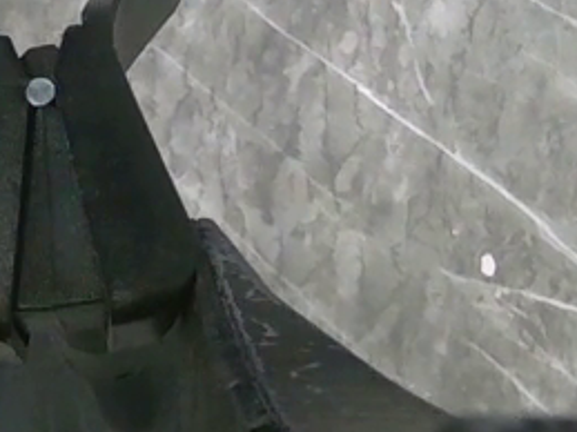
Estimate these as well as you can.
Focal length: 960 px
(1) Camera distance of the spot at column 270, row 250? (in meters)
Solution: 0.350 meters
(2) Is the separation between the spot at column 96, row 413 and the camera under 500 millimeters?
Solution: yes
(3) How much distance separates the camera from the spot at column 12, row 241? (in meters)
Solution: 0.115 meters
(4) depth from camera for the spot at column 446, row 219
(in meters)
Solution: 0.360 meters
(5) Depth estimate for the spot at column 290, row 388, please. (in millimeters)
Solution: 85 millimeters
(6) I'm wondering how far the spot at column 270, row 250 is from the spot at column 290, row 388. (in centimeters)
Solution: 26.5 centimeters
